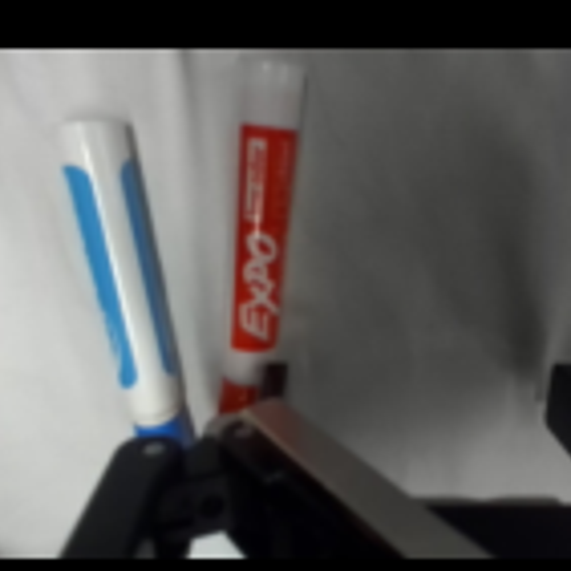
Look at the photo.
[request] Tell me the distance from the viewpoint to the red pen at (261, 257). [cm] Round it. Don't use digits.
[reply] fifteen centimetres
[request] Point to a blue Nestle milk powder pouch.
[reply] no blue Nestle milk powder pouch visible
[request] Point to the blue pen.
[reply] (127, 277)
